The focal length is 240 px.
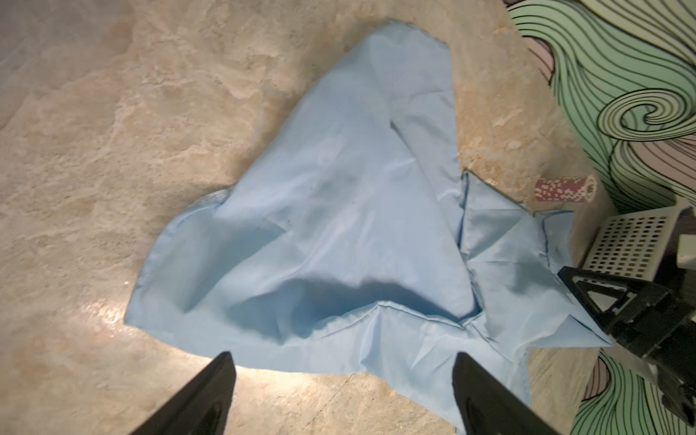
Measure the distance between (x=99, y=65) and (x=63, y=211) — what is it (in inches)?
4.20

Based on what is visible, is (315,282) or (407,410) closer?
(315,282)

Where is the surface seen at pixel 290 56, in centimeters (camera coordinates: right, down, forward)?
(-5.2, -15.4, 24.0)

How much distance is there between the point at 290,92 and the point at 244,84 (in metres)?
0.043

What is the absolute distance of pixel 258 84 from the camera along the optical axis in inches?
9.09

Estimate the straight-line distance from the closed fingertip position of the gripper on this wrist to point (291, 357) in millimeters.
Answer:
156

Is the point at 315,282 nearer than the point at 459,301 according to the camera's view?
Yes

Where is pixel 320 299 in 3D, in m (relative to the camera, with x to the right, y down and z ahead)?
(-0.024, 0.074, 0.253)

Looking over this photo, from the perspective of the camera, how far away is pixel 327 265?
0.846 feet

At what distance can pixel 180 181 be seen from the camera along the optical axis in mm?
213

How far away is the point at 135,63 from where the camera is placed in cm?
19.3

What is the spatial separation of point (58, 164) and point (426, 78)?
14.13 inches

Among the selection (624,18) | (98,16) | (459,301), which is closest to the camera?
(98,16)

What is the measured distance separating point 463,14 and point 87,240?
472mm

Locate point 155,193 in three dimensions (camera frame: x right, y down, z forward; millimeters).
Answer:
(-159, -23, 206)

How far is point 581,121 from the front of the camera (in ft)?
1.513

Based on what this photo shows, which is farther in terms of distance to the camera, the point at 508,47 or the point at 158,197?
the point at 508,47

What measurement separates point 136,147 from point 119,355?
0.165 metres

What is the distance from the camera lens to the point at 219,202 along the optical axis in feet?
0.716

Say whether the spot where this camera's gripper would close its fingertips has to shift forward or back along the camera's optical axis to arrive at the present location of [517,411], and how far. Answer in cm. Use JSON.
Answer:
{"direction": "back", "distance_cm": 3.0}

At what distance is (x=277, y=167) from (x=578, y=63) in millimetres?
507

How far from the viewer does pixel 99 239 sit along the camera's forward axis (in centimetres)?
19.4

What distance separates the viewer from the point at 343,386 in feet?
0.991

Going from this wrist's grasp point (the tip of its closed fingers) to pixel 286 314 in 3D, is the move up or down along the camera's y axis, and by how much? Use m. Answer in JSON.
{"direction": "down", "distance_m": 0.030}

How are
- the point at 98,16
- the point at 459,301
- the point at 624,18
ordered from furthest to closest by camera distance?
the point at 624,18 > the point at 459,301 > the point at 98,16

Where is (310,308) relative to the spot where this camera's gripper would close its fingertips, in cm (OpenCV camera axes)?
(-3.2, 2.9, 15.1)

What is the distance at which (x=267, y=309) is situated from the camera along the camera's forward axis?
224 millimetres
